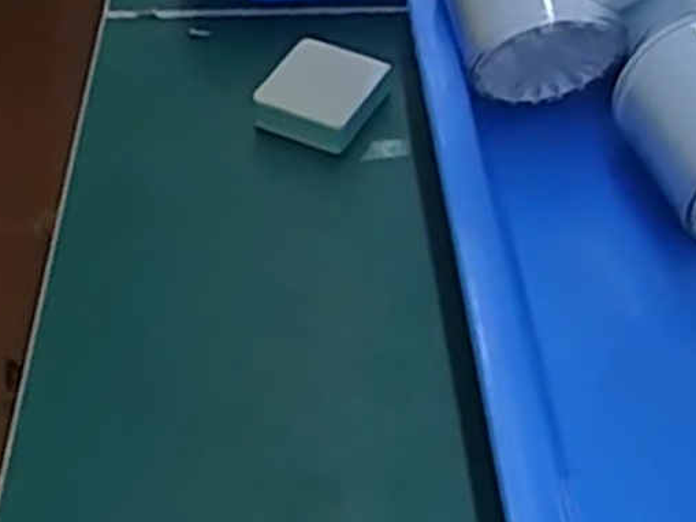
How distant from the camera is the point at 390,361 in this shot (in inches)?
13.07

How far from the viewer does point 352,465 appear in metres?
0.310

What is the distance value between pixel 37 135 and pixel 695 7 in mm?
493

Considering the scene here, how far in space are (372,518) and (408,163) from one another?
0.134 m

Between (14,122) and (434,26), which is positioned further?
(14,122)

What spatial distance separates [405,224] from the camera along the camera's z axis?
36.9 centimetres

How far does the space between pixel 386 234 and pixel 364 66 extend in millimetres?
71

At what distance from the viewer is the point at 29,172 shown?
2.398 ft

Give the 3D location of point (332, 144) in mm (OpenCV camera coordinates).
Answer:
(-5, -42, 386)

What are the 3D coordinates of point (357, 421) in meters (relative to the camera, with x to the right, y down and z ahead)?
(0.003, 0.047, 0.318)

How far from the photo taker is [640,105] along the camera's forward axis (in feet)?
1.157

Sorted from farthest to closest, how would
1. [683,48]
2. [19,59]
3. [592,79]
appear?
[19,59], [592,79], [683,48]

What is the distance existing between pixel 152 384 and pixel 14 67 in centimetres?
41.9

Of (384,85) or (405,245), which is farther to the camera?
(384,85)

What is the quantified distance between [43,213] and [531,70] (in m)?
0.453

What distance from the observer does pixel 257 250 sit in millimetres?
380

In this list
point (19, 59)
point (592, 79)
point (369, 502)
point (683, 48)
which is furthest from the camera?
point (19, 59)

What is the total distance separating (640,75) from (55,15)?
17.03 inches

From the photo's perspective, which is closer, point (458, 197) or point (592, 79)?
point (458, 197)

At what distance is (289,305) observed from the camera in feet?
1.174

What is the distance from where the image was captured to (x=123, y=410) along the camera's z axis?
0.330 metres

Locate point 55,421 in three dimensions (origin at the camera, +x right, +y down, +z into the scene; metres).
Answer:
(-0.086, 0.047, 0.325)

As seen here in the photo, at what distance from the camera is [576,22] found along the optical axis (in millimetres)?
349
